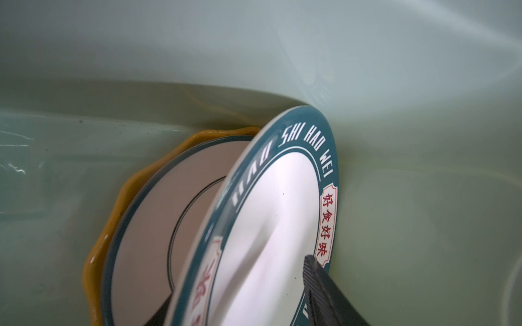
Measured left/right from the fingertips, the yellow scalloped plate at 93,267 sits 9 cm left.
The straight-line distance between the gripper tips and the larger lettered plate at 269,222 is 2 cm.
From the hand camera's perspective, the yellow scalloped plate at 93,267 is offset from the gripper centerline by 1 cm down.
